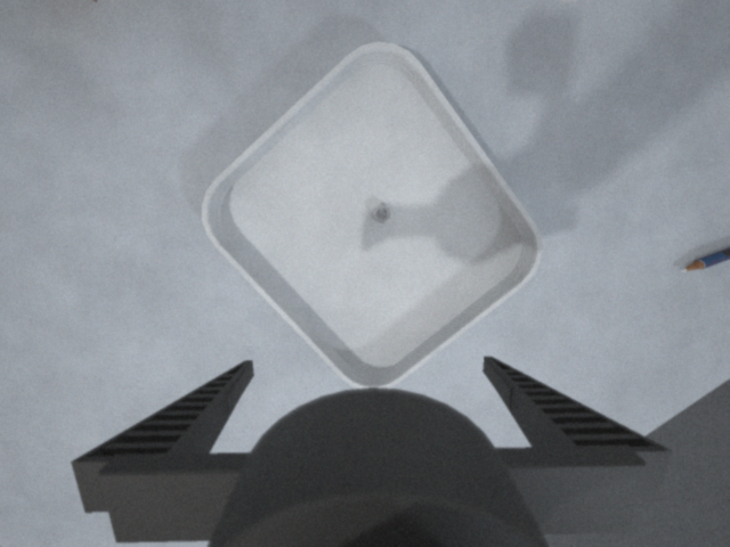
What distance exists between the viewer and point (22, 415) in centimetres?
26.8

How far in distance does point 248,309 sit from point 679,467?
1949 mm

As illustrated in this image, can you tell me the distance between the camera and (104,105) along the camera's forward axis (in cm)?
22.3

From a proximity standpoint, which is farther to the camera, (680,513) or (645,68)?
(680,513)

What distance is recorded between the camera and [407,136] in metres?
0.231

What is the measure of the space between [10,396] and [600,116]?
540 millimetres

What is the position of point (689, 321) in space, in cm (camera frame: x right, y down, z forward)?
(28.9, 4.3, 27.2)

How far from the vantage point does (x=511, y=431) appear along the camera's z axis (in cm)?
28.8

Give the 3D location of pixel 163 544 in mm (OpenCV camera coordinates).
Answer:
(-197, 265, 299)

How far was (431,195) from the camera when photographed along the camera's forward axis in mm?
240

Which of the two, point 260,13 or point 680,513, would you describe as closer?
point 260,13

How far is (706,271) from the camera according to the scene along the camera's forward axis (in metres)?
0.264

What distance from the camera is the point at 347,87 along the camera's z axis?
0.223 metres

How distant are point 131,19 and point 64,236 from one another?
0.549 ft

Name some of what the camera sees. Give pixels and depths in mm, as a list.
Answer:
- nut [387,213]: 235 mm
- tray [355,259]: 248 mm

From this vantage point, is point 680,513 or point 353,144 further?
point 680,513

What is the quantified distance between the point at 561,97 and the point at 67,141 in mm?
373

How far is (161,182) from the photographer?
0.235 m
